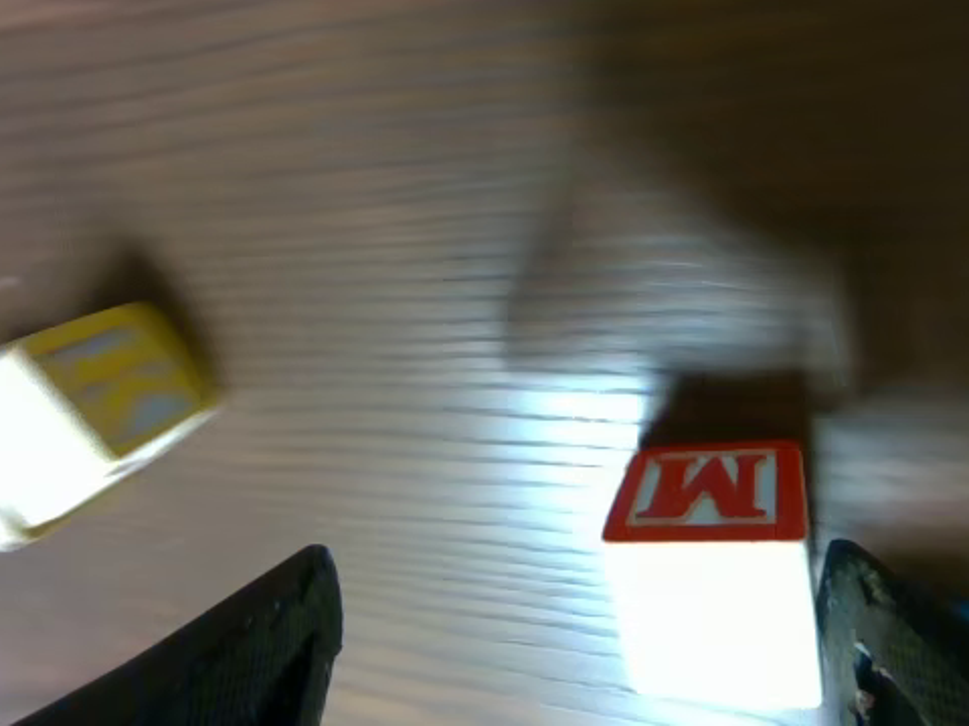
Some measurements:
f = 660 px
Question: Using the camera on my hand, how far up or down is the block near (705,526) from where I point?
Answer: 0.3 in up

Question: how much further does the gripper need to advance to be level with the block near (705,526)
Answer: 0.3 in

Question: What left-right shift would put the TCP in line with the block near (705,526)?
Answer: 0.8 in to the right

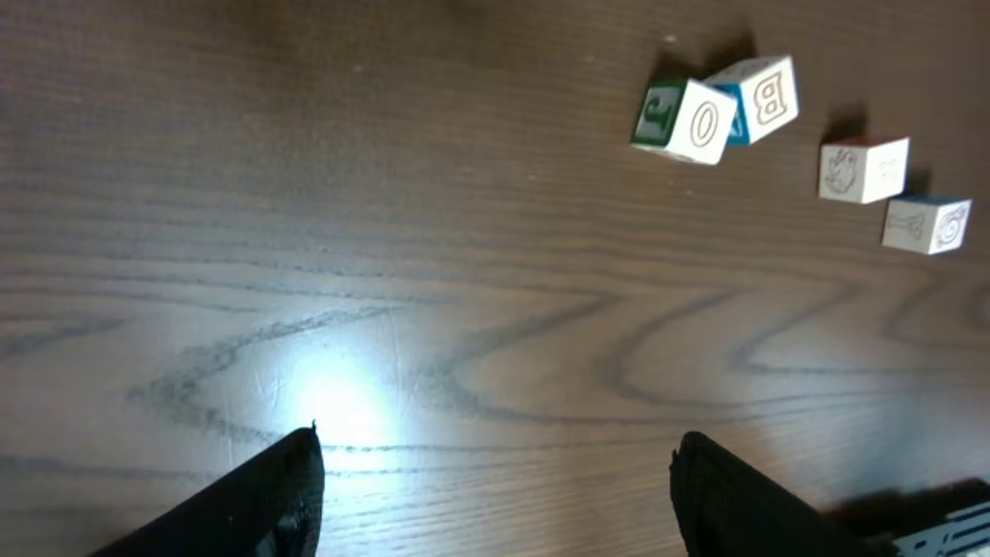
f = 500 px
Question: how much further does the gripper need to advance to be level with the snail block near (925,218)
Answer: 8.6 in

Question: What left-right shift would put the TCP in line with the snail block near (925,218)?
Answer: 10.2 in to the right

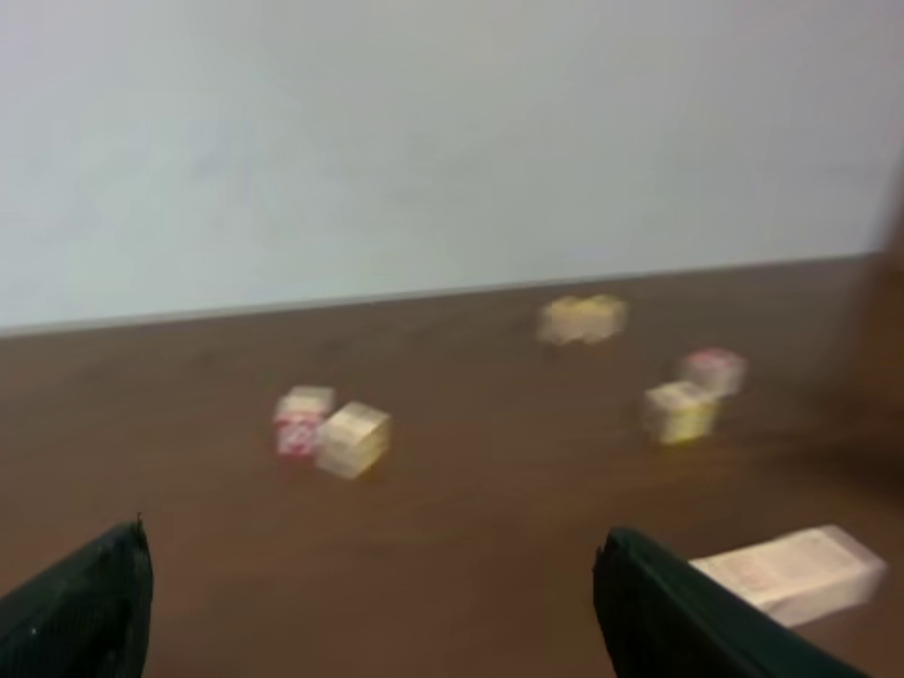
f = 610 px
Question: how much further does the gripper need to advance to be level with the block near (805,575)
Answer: 5.9 in

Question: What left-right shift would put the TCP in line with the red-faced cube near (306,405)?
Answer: 1.9 in to the left

